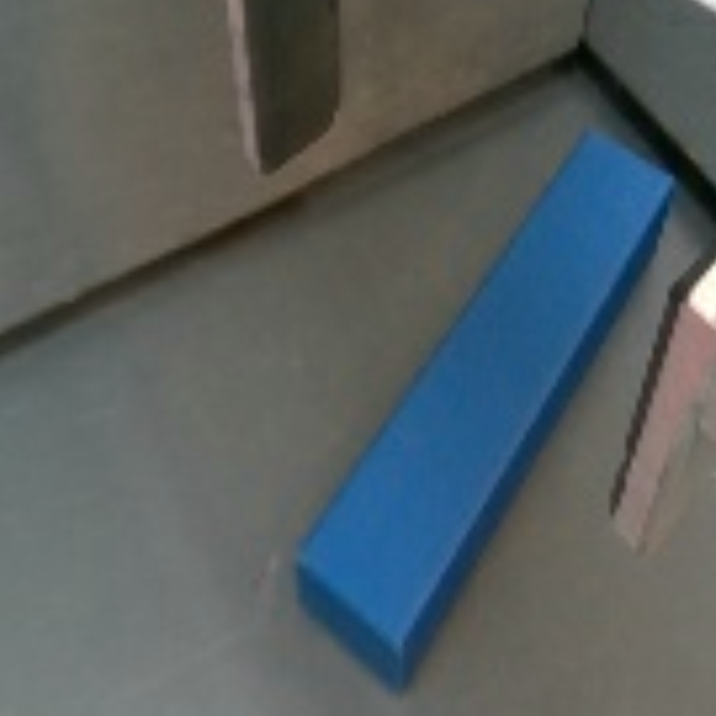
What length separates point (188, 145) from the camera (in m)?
0.265

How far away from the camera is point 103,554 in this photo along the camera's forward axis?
8.72 inches

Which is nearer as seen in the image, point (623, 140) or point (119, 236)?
point (119, 236)

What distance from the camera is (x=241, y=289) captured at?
10.54 inches

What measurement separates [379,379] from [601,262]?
70mm

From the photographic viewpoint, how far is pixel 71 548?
22.3 cm

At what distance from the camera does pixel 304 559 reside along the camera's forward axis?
0.196 metres

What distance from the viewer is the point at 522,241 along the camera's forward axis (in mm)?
247

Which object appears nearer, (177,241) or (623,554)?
(623,554)

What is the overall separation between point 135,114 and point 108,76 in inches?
0.42

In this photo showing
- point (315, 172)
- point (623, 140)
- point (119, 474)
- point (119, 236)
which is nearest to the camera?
point (119, 474)

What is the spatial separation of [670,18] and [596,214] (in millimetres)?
80

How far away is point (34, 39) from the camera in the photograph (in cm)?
24.8

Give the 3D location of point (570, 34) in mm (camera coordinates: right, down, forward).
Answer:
(79, -89, 312)

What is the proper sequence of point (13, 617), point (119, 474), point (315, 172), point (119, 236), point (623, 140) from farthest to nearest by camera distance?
1. point (623, 140)
2. point (315, 172)
3. point (119, 236)
4. point (119, 474)
5. point (13, 617)

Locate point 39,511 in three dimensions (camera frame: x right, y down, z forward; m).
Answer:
(-0.087, 0.032, 0.228)

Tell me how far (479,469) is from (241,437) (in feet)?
0.234

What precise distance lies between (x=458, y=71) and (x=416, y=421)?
12.1 cm

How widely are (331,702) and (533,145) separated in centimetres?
17.1

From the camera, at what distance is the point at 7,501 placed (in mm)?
230

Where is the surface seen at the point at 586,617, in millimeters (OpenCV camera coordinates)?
(59, 51, 210)

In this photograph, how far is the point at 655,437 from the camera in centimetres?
12.0

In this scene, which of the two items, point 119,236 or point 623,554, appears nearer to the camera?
point 623,554
